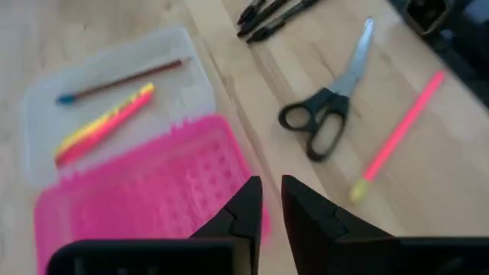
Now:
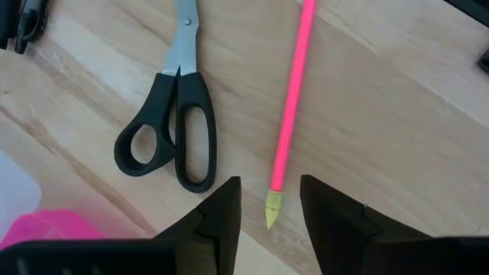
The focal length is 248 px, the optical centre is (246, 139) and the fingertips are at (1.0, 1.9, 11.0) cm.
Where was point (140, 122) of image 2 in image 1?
[302, 105]
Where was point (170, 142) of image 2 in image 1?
[314, 123]
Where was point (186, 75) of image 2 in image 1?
[342, 95]
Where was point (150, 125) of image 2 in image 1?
[307, 109]
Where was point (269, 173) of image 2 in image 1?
[363, 170]
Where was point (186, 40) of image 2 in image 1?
[347, 80]
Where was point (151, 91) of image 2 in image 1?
[317, 93]
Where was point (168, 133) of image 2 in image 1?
[315, 118]
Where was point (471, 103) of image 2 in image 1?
out of view
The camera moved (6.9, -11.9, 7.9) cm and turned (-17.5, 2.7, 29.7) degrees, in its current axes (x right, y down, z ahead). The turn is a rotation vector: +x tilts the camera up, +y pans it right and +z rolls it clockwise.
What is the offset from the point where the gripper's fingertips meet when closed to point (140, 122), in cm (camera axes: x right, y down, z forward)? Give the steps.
Match in image 1: (302, 105)
Lens distortion: small
Without the rotation = (302, 105) rotated by (17.5, -2.7, -29.7) degrees = (249, 2)
Parallax in y = 2 - 122 = -120 px
Pixels from centre = 2 - 139 = -137 px
Depth = (focal length * move down - pixels from centre * move ahead) / parallax = (248 * (-11.9) - (-137) * 7.9) / (-120) = (-2951.2 - (-1082.3)) / (-120) = -1868.9 / (-120) = 15.6 cm
Right of the camera = (x - centre x) * depth / focal length = (140 - 246) * 15.6 / 248 = -6.7 cm
Down from the camera = (y - centre y) * depth / focal length = (122 - 139) * 15.6 / 248 = -1.1 cm
Offset = (right, down, depth) - fingertips = (-6.7, -1.1, 15.6) - (1.0, 1.9, 11.0) = (-7.7, -3.0, 4.6) cm
If I closed now, would that point be between the fingertips? no
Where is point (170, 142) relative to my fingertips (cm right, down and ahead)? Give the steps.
Match in image 1: (314, 123)
Lens distortion: small
Without the rotation = (314, 123) rotated by (17.5, -2.7, -29.7) degrees = (269, 15)
Parallax in y = 15 - 142 = -127 px
Pixels from centre = 15 - 139 = -124 px
Depth = (focal length * move down - pixels from centre * move ahead) / parallax = (248 * (-11.9) - (-124) * 7.9) / (-127) = (-2951.2 - (-979.6)) / (-127) = -1971.6 / (-127) = 15.5 cm
Right of the camera = (x - centre x) * depth / focal length = (170 - 246) * 15.5 / 248 = -4.8 cm
Down from the camera = (y - centre y) * depth / focal length = (142 - 139) * 15.5 / 248 = 0.2 cm
Offset = (right, down, depth) - fingertips = (-4.8, 0.2, 15.5) - (1.0, 1.9, 11.0) = (-5.8, -1.7, 4.5) cm
If I closed now, would that point be between the fingertips? no
